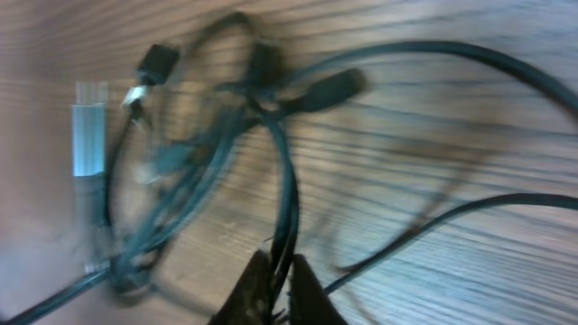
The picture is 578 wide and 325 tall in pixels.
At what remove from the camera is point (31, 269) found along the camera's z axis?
372mm

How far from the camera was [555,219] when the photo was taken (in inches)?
4.00

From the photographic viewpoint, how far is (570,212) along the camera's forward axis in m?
0.10

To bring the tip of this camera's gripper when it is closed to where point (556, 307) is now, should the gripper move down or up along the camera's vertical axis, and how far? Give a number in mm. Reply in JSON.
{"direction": "down", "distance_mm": 19}

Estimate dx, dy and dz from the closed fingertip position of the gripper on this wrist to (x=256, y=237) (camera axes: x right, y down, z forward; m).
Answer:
(-0.017, 0.010, 0.076)

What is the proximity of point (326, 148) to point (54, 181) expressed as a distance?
284 mm

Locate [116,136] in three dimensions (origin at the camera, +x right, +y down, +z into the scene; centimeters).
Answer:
(-12.6, -1.8, 21.4)

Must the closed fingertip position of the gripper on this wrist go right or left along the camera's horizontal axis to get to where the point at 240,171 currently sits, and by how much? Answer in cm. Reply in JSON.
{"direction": "left", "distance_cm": 2.6}

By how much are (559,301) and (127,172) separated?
0.819ft

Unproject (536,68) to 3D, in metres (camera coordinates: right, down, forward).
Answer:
(0.081, -0.030, 0.095)

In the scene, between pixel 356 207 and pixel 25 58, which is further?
pixel 25 58

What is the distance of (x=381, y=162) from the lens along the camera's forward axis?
12.6cm

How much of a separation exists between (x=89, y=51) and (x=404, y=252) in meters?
0.24

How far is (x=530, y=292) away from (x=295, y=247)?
10.1 centimetres

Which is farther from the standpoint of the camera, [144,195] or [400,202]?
[144,195]

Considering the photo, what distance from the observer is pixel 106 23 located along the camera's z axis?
7.49 inches

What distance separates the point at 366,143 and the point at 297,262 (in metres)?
0.07

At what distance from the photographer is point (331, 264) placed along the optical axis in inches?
5.94

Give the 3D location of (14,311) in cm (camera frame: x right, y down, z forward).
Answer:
(-42.2, 23.4, 45.3)

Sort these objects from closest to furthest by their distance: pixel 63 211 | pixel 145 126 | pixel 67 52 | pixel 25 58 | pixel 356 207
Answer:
1. pixel 356 207
2. pixel 145 126
3. pixel 67 52
4. pixel 25 58
5. pixel 63 211

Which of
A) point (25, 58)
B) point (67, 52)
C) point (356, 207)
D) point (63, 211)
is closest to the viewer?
point (356, 207)

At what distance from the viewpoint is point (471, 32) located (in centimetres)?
10.0

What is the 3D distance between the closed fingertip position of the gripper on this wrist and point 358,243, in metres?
0.06

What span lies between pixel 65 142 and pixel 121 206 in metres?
0.08

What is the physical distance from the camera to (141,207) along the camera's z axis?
0.22 metres

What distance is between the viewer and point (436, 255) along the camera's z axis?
0.12 meters
